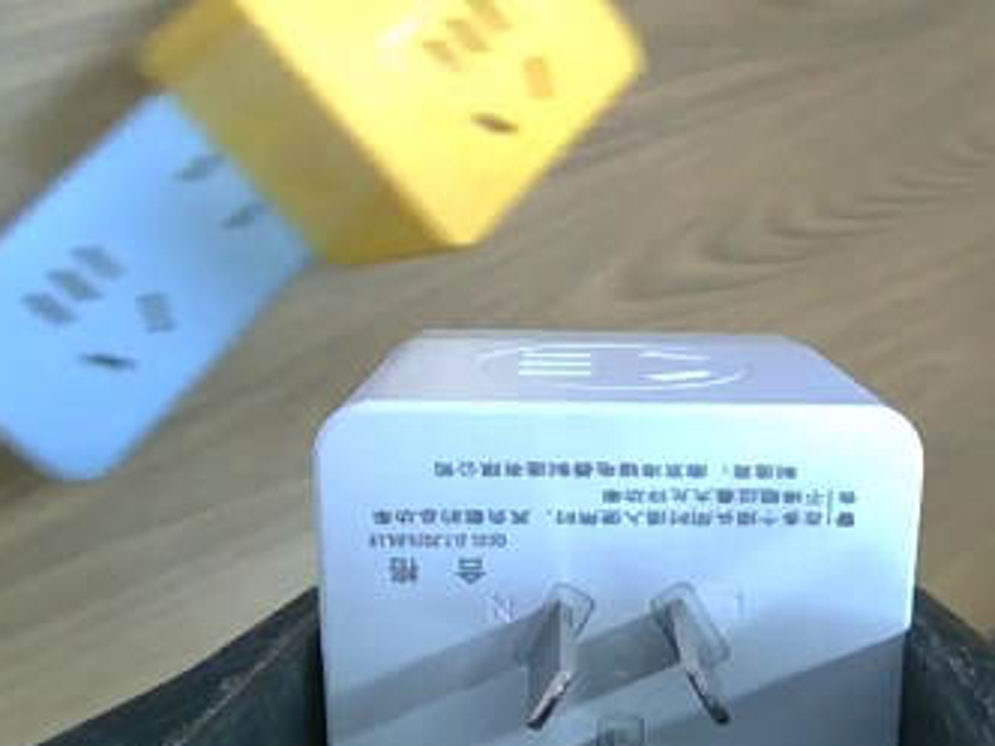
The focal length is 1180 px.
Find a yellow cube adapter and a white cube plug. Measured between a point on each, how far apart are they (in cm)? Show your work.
Yellow cube adapter: at (418, 43), depth ≈ 20.2 cm
White cube plug: at (618, 558), depth ≈ 11.3 cm
Difference in the image plane ≈ 9.1 cm
Depth difference = 20.2 - 11.3 = 8.9 cm
Straight-line distance = √(difference in the image plane² + depth difference²) = √(9.1² + 8.9²) = 12.7 cm
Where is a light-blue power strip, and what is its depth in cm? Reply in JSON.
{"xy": [73, 334], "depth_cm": 22.4}
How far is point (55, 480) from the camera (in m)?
0.249
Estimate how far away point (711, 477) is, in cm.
11.2
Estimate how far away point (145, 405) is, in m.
0.233
